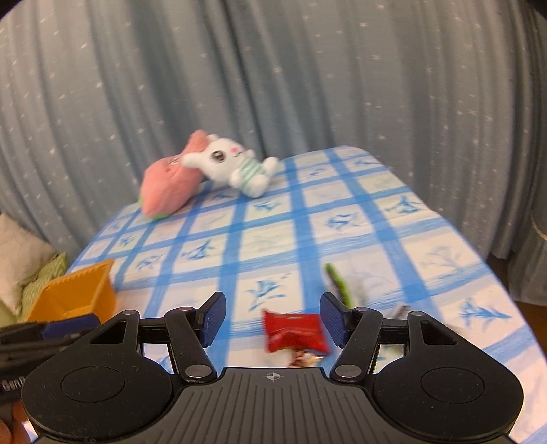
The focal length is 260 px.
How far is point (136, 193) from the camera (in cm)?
80.1
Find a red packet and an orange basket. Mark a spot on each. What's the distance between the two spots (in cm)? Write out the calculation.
Red packet: pixel (297, 332), depth ≈ 22.4 cm
Orange basket: pixel (82, 292), depth ≈ 36.4 cm
Gap across the image ≈ 37.0 cm
Depth gap = 36.4 - 22.4 = 14.0 cm
Distance = sqrt(gap across the image^2 + depth gap^2) = sqrt(37.0^2 + 14.0^2) = 39.6 cm
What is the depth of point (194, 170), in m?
0.541
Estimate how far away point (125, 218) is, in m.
0.679
